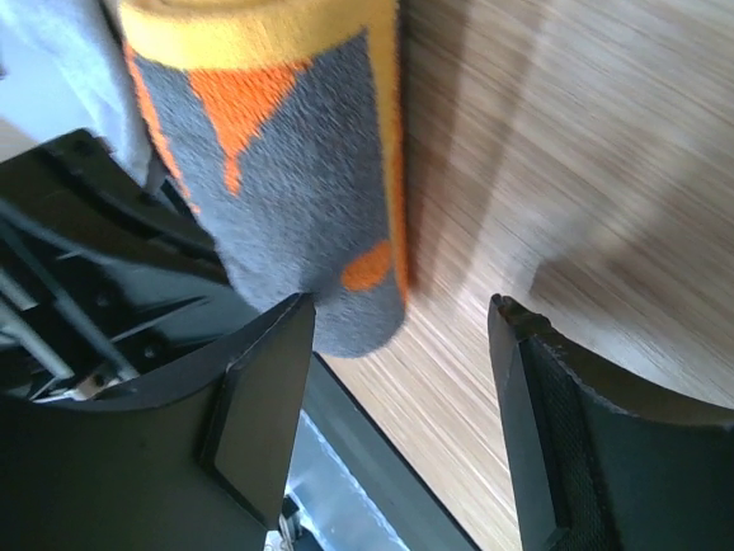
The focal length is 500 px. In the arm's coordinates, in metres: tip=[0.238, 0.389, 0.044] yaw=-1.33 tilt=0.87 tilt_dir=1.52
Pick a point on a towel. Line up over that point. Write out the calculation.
Towel: at (267, 75)
Going straight down, the gripper lands at: (466, 265)
Error right in the picture ≈ -0.012 m
Error up in the picture ≈ 0.071 m
Picture right, in the arm's axes = (cos(yaw), sin(yaw)) = (cos(-1.33), sin(-1.33)) = (0.238, -0.971)
Picture up, in the arm's axes = (-sin(yaw), cos(yaw)) = (0.971, 0.238)
Move = error right * picture right + error up * picture up = -0.012 * (0.238, -0.971) + 0.071 * (0.971, 0.238) = (0.066, 0.029) m
New position = tip + move = (0.238, 0.389) + (0.066, 0.029) = (0.304, 0.418) m
Distance to move = sqrt(0.066^2 + 0.029^2) = 0.072 m
Lined up before the move (within 0.02 m)? 0.072 >= 0.02, so no
